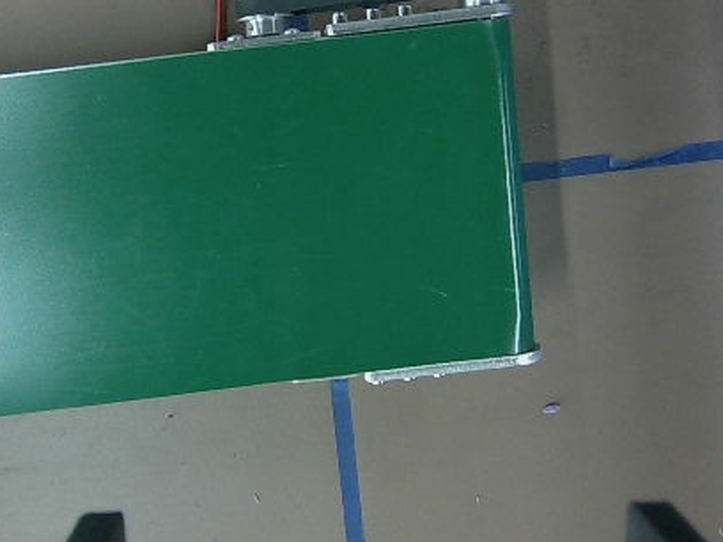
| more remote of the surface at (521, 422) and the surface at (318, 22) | the surface at (521, 422) |
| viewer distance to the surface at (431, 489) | 467 millimetres |
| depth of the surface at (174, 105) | 349 millimetres |
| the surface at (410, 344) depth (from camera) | 376 millimetres |
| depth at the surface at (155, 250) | 361 millimetres |
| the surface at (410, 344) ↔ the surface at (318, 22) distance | 155 millimetres |
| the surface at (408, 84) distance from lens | 355 millimetres |
